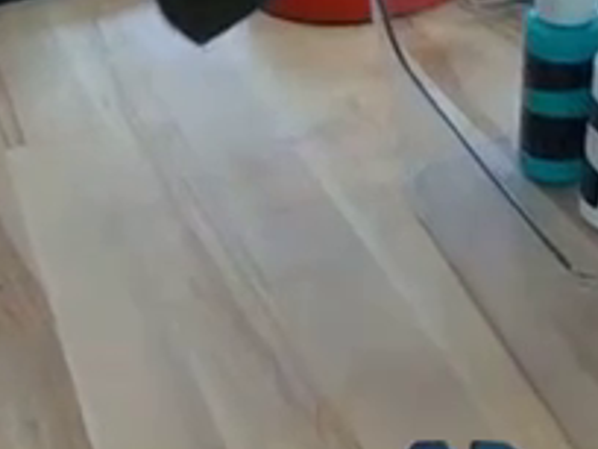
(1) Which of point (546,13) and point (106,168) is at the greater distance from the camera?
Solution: Point (106,168).
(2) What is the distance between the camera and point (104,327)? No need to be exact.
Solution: Approx. 0.40 m.
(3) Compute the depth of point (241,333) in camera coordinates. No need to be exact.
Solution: Approx. 0.39 m.
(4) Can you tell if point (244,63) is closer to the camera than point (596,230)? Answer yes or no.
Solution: No.
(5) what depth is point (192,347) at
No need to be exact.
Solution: Approx. 0.38 m.
